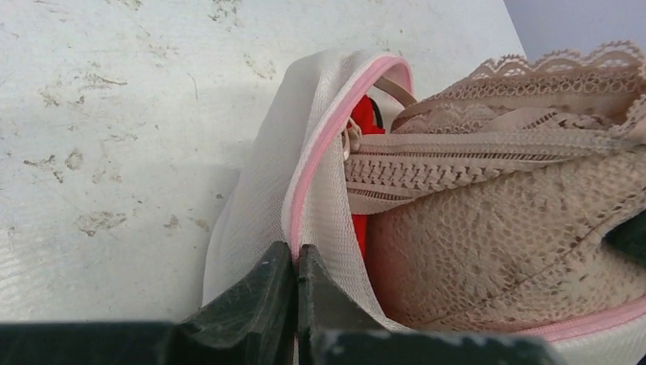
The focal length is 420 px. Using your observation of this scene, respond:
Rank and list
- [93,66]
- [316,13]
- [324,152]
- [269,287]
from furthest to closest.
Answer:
[316,13] → [93,66] → [324,152] → [269,287]

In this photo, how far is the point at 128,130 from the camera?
217mm

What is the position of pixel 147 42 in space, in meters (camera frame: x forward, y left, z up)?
(0.240, 0.102, 0.081)

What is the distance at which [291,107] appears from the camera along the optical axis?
15.9 cm

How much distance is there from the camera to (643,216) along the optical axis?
4.52 inches

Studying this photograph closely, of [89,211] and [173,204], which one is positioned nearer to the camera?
[89,211]

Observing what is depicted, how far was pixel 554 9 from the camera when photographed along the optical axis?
2.105 ft

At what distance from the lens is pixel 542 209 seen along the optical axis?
12.1cm

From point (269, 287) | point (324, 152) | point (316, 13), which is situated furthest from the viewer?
point (316, 13)

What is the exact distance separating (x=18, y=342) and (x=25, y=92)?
204 mm

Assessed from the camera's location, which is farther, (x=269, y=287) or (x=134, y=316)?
(x=134, y=316)

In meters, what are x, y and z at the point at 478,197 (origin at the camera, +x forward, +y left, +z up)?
(0.131, -0.049, -0.005)

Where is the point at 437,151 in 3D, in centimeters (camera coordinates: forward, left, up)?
(13.7, -3.7, 1.0)

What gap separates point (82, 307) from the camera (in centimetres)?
17.8

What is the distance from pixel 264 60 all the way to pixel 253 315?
0.795ft

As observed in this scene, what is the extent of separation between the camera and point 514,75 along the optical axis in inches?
5.49

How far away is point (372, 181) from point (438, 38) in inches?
14.90

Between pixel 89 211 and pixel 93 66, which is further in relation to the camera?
pixel 93 66

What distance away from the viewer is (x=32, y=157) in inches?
7.24

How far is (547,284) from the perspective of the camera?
4.82 inches

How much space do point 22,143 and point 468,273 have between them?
19.5 centimetres

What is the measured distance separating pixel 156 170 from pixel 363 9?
26.5 centimetres

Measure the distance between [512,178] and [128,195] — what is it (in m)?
0.17
